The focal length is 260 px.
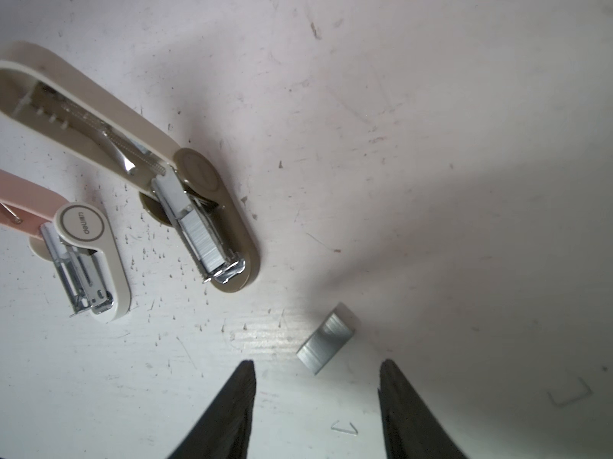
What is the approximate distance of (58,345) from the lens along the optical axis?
18.7 centimetres

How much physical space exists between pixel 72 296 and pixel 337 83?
17.6 cm

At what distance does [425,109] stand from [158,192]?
0.123 meters

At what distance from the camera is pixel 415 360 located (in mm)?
108

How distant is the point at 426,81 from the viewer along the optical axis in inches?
3.98

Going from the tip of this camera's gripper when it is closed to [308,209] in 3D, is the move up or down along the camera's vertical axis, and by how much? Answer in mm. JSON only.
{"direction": "up", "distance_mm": 58}

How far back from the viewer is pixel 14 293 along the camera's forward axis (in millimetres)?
201

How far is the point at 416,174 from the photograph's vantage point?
4.10 inches

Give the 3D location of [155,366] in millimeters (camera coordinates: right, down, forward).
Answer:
(-88, 76, 157)

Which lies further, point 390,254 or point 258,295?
point 258,295

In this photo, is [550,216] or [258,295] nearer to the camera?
[550,216]

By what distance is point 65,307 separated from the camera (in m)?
0.183

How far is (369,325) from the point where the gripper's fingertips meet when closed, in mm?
33

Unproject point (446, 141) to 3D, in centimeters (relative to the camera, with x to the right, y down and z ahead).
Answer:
(5.6, -3.3, 10.0)

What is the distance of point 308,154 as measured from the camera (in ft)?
0.390

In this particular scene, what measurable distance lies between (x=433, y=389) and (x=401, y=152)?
0.094 metres

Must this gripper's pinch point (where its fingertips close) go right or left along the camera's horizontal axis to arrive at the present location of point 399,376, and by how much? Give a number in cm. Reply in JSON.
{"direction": "right", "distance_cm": 2.7}

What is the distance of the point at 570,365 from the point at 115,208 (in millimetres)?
232

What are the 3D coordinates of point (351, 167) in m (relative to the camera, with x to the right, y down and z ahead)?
(0.020, -0.026, 0.113)

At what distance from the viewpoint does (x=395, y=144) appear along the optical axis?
0.106 metres

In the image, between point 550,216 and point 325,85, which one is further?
point 325,85

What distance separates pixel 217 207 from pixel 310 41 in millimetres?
84

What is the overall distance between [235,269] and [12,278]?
19.9 cm

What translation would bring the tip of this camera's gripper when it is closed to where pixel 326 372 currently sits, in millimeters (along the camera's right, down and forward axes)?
(7, 14, 27)

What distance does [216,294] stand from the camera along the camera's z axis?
141mm
